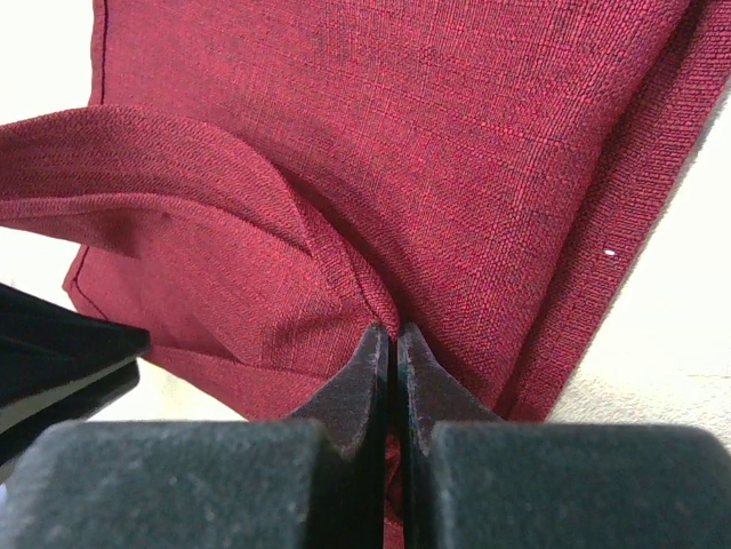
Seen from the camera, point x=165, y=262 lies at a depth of 0.215 m.
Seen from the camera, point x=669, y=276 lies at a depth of 0.107 m.
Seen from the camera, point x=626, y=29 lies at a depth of 0.100 m.
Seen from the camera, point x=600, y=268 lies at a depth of 0.116 m.
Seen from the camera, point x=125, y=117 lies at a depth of 0.180 m.
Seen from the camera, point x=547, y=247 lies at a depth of 0.119 m.
